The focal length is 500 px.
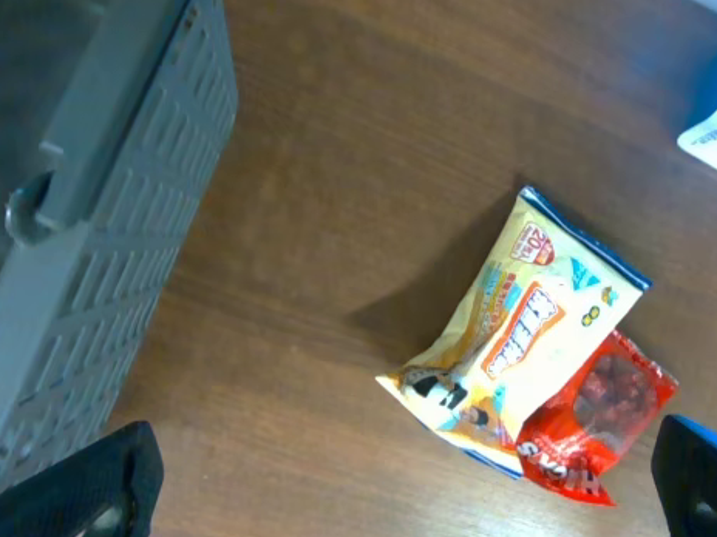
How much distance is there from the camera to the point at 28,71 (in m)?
0.390

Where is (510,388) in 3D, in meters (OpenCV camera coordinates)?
(0.125, 0.098, 0.399)

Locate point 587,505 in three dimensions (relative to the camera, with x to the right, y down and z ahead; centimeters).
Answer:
(21.1, 21.9, 43.9)

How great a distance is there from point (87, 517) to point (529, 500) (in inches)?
17.32

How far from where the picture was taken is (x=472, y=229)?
1.424 ft

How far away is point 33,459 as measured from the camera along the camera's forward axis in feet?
0.810

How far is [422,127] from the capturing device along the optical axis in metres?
0.432

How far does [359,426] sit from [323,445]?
3.3 centimetres

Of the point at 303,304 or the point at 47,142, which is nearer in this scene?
the point at 47,142

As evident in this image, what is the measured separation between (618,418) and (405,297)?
217mm

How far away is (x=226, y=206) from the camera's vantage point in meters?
0.426

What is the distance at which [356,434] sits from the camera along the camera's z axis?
0.430 m

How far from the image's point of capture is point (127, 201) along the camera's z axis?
8.76 inches

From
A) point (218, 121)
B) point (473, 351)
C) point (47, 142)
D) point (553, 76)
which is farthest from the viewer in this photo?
point (553, 76)

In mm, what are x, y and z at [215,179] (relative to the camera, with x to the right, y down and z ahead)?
(-116, -73, 425)

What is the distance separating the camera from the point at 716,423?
1.459 ft

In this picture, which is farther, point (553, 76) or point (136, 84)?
point (553, 76)

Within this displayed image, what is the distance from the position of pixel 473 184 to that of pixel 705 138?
211 millimetres

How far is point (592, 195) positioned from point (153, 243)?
361 millimetres

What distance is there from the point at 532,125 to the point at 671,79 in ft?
0.481

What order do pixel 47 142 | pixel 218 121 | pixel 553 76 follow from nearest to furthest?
pixel 47 142
pixel 218 121
pixel 553 76

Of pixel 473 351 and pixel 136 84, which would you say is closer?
pixel 136 84

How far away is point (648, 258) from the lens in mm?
441
